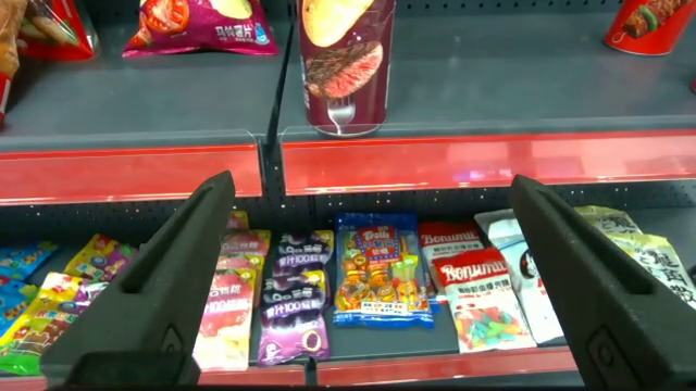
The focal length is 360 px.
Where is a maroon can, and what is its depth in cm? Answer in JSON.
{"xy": [346, 26], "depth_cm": 21.5}
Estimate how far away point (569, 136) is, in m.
0.276
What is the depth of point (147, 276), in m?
0.082
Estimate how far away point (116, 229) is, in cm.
73.8
